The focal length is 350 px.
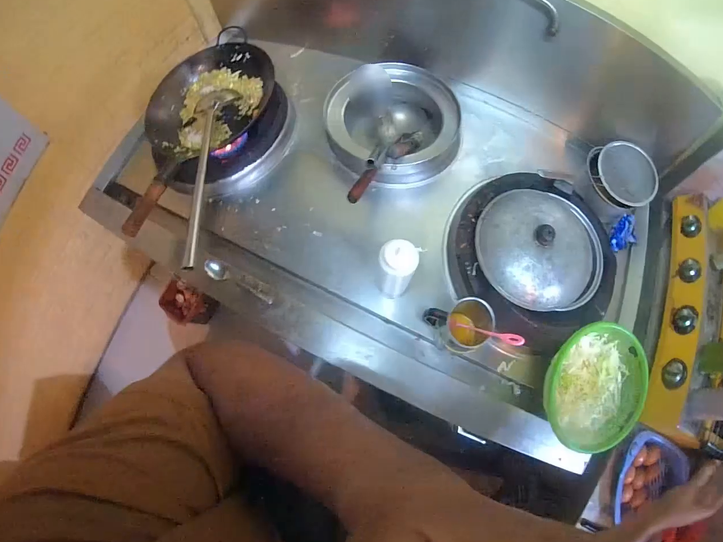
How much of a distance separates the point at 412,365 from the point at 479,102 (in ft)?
2.094

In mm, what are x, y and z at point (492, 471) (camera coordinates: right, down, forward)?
(366, 539, 800)

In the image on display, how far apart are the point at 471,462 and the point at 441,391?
398mm

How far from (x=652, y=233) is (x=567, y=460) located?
1.809ft

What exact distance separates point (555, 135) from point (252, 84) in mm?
771

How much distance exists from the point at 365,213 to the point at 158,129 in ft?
1.863

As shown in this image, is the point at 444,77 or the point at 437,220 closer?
the point at 437,220

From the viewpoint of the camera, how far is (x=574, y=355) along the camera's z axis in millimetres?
548

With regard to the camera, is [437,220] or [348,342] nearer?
[348,342]

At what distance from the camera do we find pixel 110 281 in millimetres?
1150

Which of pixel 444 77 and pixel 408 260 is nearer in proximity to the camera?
pixel 408 260

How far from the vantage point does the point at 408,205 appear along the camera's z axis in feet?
2.436

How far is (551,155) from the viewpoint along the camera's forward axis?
2.438 ft

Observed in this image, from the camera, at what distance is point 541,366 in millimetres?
621

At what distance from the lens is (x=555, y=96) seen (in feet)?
2.491

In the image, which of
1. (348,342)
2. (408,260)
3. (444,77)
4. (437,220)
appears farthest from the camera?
(444,77)

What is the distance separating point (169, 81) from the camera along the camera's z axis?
2.380 feet

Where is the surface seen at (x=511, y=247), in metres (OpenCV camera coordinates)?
(0.259, -0.040, 0.567)

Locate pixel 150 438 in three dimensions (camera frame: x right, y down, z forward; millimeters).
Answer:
(-113, 92, 151)

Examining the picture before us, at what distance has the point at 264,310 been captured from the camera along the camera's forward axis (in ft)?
2.097

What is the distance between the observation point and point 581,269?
55.9 centimetres

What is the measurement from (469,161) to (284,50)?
63.1cm

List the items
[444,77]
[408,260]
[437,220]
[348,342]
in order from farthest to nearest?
1. [444,77]
2. [437,220]
3. [348,342]
4. [408,260]
